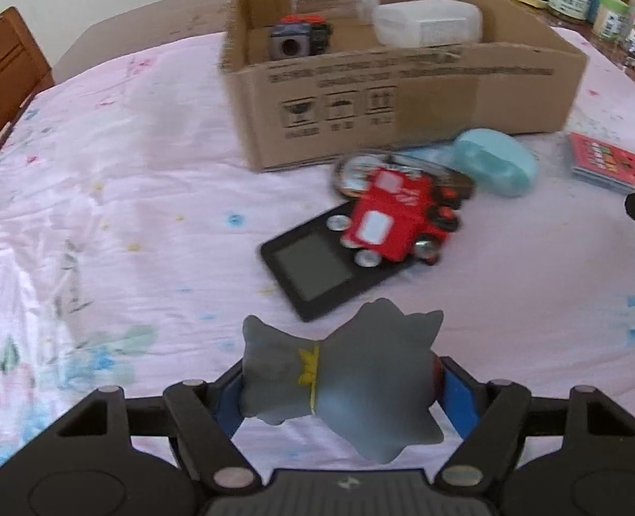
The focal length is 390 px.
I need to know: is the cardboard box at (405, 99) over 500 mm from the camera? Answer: no
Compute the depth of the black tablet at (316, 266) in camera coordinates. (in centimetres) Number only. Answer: 19.7
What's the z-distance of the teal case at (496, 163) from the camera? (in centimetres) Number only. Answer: 21.6
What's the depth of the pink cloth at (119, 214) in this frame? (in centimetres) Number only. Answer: 23.5
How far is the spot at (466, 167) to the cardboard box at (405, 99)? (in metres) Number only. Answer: 0.058
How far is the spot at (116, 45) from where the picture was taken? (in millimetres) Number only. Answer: 449
